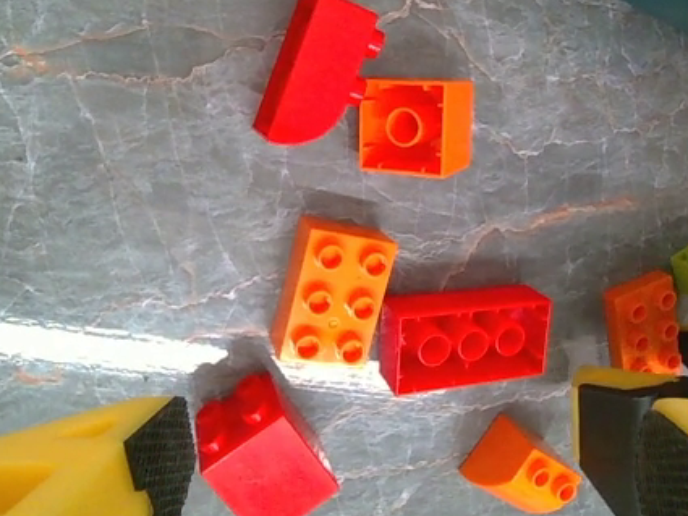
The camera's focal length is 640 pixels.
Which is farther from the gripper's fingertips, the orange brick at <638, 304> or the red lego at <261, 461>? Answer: the orange brick
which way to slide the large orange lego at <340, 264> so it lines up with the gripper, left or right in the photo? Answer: right
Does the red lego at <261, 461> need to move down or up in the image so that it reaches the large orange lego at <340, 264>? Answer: up
